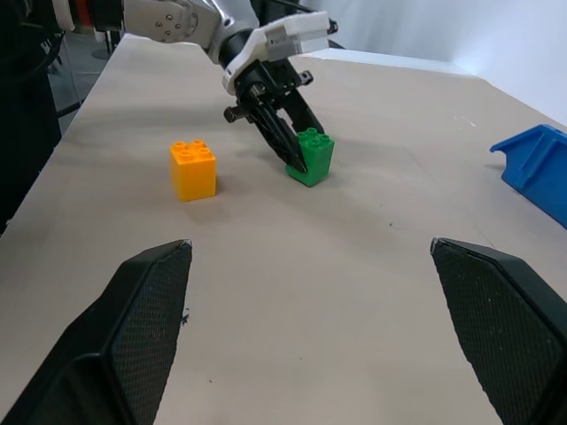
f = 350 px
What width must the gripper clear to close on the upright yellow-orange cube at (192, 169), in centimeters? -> approximately 3.9 cm
